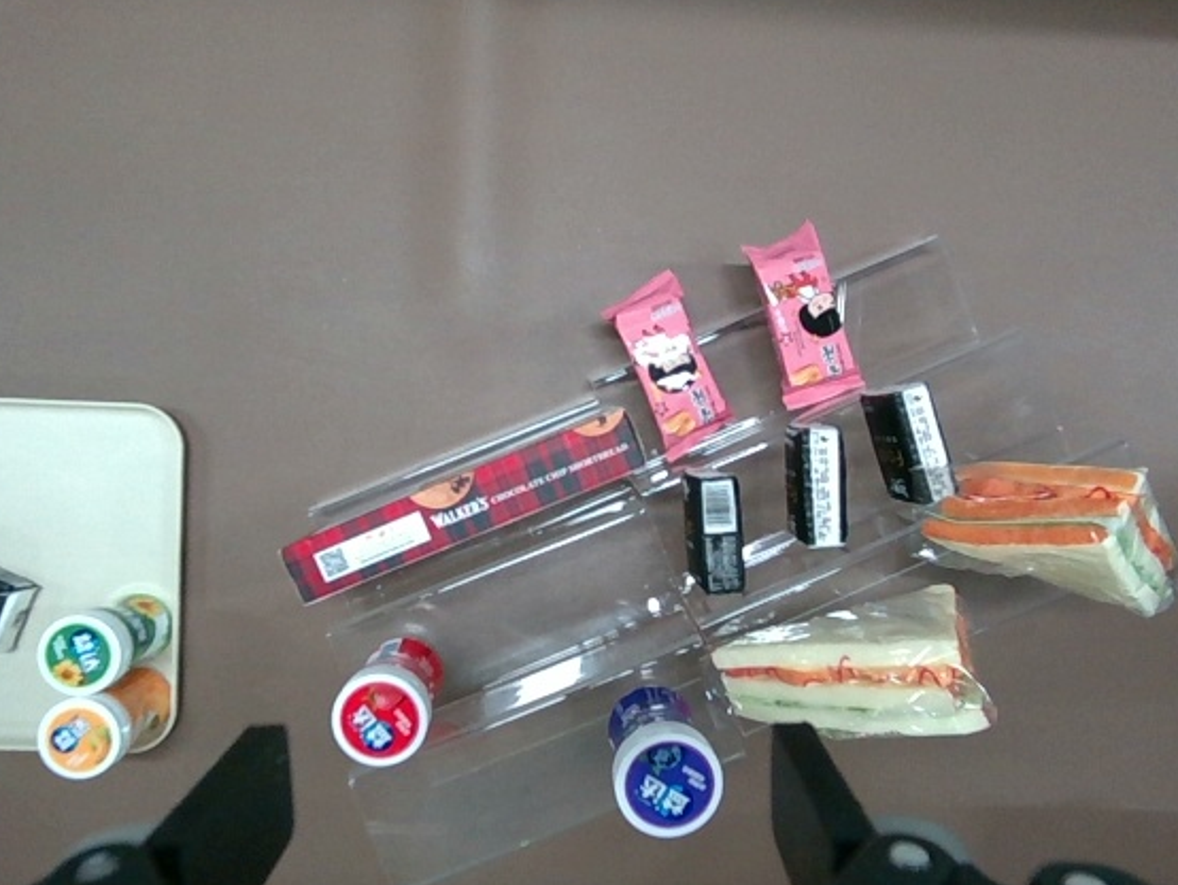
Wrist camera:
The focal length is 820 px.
To slide the sandwich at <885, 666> to the horizontal centre of the photo, which way should it move, left or right?
left

Which half of the photo would you search to find the part of the tray at <62, 492>, left or right?
left

After exchanging the two side halves of this picture, would the right half contain the sandwich?
no

